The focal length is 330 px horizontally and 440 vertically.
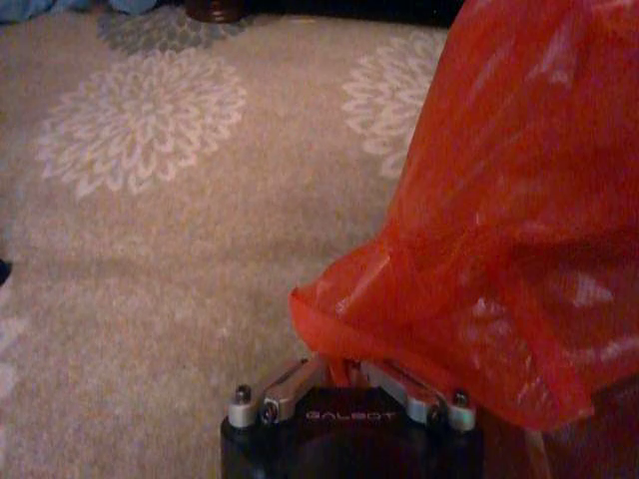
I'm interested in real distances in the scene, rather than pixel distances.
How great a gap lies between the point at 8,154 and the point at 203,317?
39.4 centimetres

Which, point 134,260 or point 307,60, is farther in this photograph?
point 307,60

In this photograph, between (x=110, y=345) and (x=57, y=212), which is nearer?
(x=110, y=345)

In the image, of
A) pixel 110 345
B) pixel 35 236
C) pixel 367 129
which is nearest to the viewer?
pixel 110 345

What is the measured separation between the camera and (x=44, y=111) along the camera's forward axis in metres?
0.532

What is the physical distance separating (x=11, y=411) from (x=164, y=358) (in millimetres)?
132

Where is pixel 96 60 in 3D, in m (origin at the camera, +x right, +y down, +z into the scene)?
(-0.439, -0.266, 0.620)

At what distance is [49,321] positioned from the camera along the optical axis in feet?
1.115

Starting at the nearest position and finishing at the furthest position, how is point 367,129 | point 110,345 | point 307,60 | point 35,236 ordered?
point 110,345 < point 35,236 < point 367,129 < point 307,60

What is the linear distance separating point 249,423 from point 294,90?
1.694 feet

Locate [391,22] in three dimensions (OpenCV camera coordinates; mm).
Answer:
(149, -367, 713)

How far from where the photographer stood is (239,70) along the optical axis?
0.605 m

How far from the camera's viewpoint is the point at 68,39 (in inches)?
26.16

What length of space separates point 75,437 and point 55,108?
45.4cm

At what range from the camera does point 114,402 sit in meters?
0.299

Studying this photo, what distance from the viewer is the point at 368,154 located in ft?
1.592

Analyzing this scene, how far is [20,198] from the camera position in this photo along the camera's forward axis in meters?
0.430

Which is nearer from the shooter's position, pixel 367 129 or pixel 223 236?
pixel 223 236

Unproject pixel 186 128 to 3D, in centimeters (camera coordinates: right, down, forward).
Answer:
(-21.8, -13.8, 51.1)

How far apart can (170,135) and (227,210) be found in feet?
0.545

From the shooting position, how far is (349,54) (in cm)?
63.8

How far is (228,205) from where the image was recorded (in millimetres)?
429

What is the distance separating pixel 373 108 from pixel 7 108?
1.987 feet
